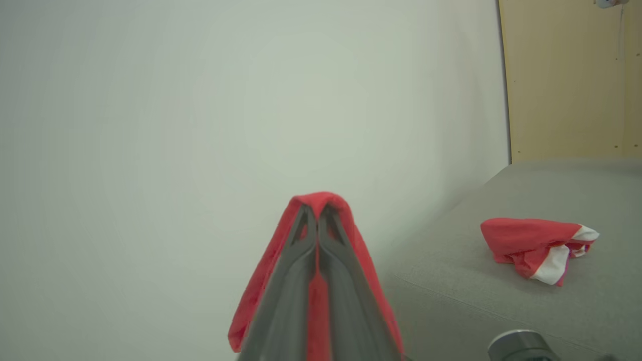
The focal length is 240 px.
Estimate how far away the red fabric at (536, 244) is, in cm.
44.2
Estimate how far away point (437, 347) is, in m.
0.514
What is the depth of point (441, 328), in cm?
50.2
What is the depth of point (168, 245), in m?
0.487
